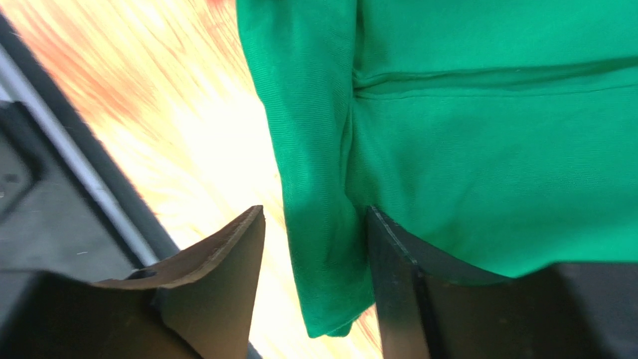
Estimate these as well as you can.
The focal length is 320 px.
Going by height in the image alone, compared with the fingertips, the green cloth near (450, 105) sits higher.
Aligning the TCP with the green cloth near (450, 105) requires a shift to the right.
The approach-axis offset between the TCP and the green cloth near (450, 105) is 0.034 metres.
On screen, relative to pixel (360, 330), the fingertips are higher.
